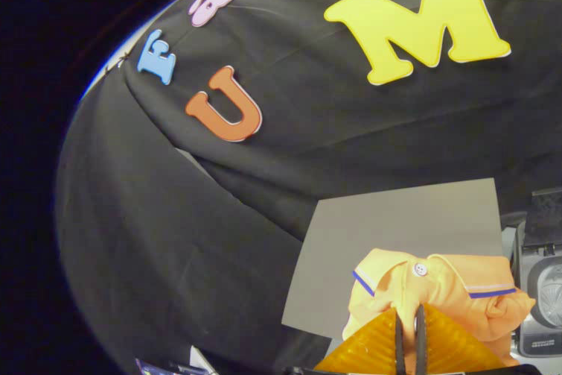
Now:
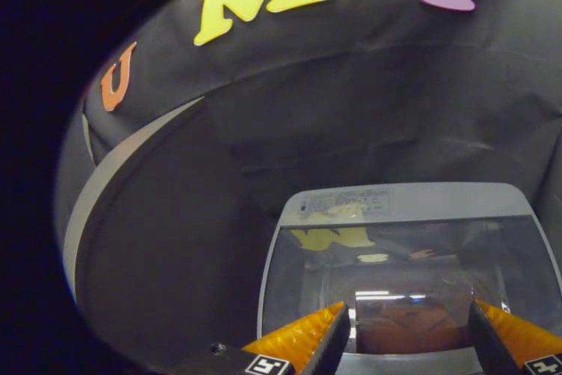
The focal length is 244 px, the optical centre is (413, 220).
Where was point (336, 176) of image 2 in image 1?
hidden
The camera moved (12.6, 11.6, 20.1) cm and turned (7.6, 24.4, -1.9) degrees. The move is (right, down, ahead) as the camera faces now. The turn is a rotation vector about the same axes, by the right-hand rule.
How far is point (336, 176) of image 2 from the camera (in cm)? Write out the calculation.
In image 1: hidden, so can't triangulate
Depth by eye ≈ 69.1 cm
